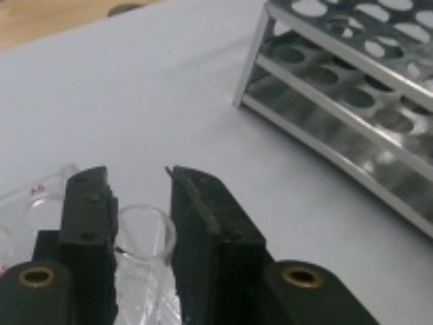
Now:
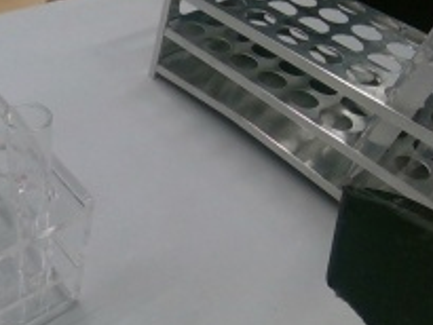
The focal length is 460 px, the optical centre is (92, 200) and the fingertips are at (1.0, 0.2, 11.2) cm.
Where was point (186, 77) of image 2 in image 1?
[277, 107]
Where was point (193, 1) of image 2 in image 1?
[296, 26]
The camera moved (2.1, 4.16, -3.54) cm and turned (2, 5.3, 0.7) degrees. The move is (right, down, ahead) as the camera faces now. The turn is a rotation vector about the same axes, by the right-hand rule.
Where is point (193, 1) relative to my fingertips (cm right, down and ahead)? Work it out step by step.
Same point in image 1: (296, 26)
Lens distortion: small
Corrected for the turn = (296, 26) rotated by (-2, -5.3, -0.7) degrees = (243, 48)
Parallax in x = 243 - 193 = 50 px
Pixels from centre = 243 - 92 = 151 px
Depth = (focal length × move right - pixels from centre × move ahead) / parallax = (460 × 2.1 - 151 × (-3.54)) / 50 = (966 - (-534.54)) / 50 = 1500.54 / 50 = 30.0 cm
Right of the camera = (x - centre x) × depth / focal length = (193 - 92) × 30.0 / 460 = 6.6 cm
Down from the camera = (y - centre y) × depth / focal length = (1 - 200) × 30.0 / 460 = -13.0 cm
From the fingertips = (right, down, depth) - fingertips = (6.6, -13.0, 30.0) - (1.0, 0.2, 11.2) = (5.6, -13.2, 18.8) cm
Would closing now pinch that exact spot? no
